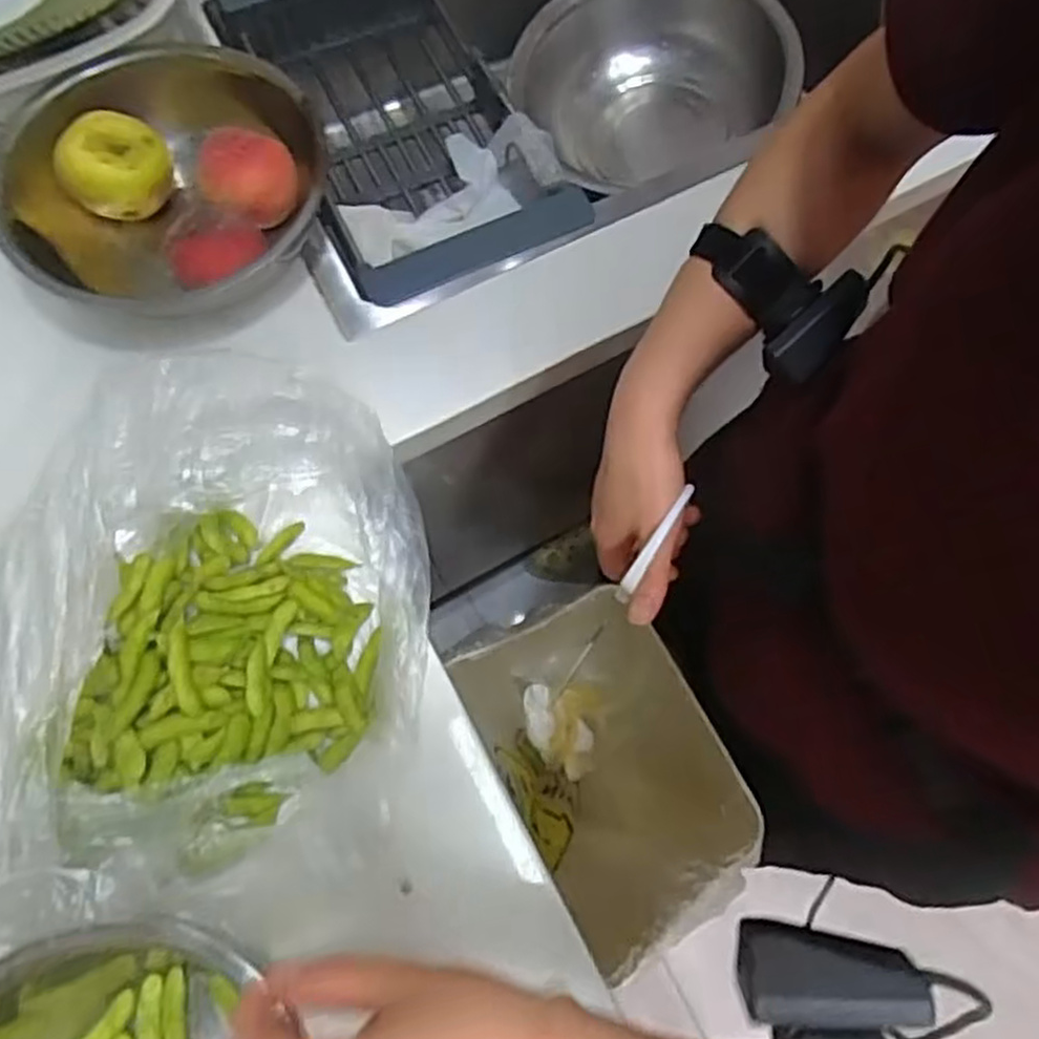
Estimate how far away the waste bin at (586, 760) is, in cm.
68.4
